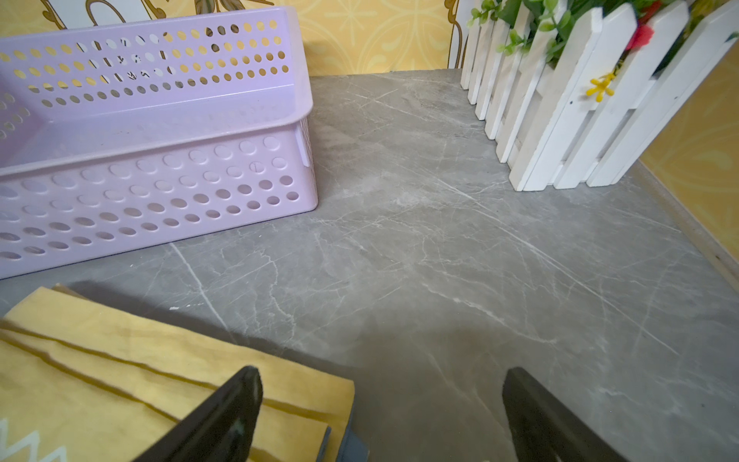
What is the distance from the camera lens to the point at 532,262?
19.1cm

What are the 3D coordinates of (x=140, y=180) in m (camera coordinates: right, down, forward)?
(-0.147, -0.030, 0.162)

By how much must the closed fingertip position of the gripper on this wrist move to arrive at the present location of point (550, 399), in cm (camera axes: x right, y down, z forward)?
(5.0, -0.5, -2.0)

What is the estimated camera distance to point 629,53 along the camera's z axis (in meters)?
0.16

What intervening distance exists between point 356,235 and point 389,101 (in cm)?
21.0

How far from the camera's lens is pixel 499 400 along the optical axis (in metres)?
0.14

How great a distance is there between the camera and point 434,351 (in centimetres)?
15.6

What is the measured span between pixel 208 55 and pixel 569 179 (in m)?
0.41

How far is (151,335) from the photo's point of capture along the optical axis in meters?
0.15

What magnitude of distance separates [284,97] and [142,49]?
15.9 cm

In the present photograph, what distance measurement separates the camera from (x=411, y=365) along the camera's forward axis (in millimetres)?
152

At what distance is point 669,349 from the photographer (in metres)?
0.15

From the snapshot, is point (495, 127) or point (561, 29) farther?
point (495, 127)

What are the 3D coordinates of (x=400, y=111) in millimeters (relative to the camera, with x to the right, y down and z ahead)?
(32, -140, 323)

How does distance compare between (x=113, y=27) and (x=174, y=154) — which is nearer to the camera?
(x=174, y=154)

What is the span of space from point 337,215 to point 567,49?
18.9 centimetres

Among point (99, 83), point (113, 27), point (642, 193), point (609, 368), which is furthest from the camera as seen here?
point (99, 83)

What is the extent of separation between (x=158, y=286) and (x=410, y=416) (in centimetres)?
18.8

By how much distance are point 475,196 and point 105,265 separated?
0.30 metres

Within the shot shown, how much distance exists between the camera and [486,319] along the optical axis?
0.17 metres

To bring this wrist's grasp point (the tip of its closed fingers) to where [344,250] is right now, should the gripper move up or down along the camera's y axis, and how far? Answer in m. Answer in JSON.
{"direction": "up", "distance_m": 0.037}

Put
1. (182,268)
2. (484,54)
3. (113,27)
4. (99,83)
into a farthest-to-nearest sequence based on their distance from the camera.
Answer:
(99,83)
(113,27)
(484,54)
(182,268)

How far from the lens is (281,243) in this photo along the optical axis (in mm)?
207

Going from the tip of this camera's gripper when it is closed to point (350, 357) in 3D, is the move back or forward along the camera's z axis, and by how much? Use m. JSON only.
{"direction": "forward", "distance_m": 0.060}

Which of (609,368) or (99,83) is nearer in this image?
(609,368)

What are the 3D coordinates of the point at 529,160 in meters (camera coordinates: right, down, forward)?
(0.126, -0.055, 0.213)

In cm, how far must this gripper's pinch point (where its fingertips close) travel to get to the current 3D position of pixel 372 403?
5.8
